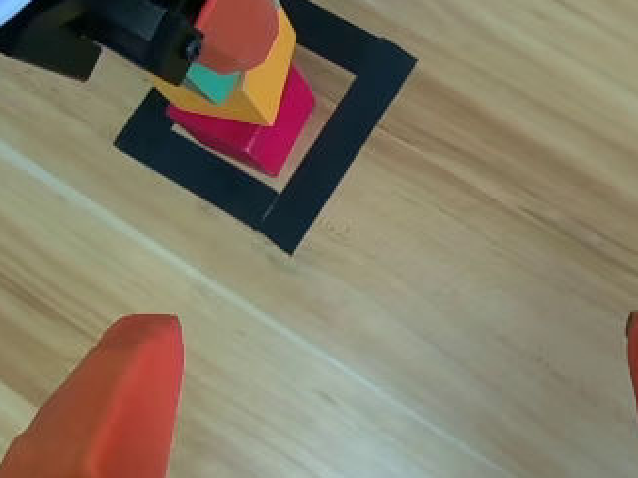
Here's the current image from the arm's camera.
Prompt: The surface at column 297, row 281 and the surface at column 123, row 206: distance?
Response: 9.0 cm

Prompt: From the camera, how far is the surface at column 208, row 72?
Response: 25.1 cm

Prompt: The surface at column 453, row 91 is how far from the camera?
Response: 33.8 cm

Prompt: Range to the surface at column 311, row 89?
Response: 35.2 cm

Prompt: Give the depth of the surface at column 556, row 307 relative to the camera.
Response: 31.0 cm

